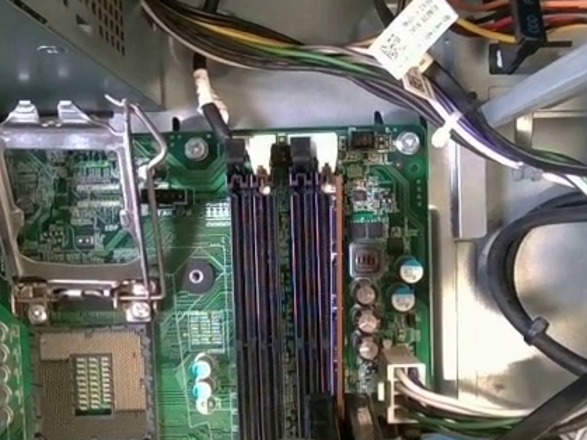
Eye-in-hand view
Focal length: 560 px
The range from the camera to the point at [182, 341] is 0.191 meters.
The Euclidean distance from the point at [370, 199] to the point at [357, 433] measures 0.083 meters.
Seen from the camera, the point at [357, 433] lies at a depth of 0.131 meters.
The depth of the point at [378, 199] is 0.189 meters.
